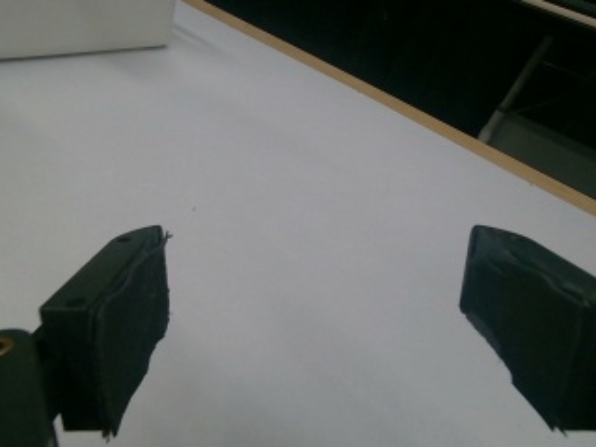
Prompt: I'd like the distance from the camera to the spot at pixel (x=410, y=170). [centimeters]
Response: 35.0 centimeters, roughly.

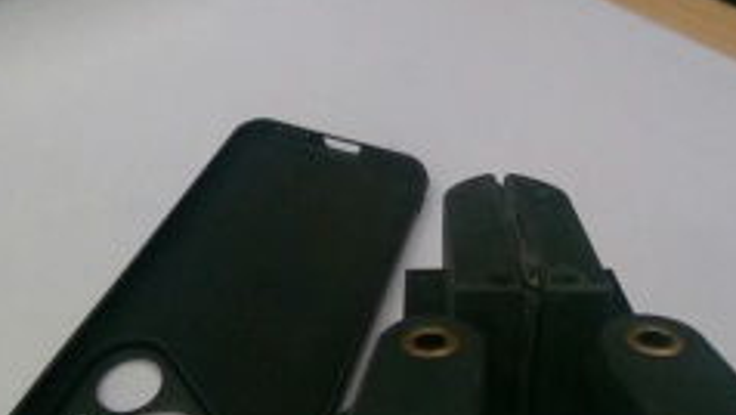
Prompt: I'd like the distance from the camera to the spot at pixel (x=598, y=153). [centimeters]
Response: 27.8 centimeters, roughly.

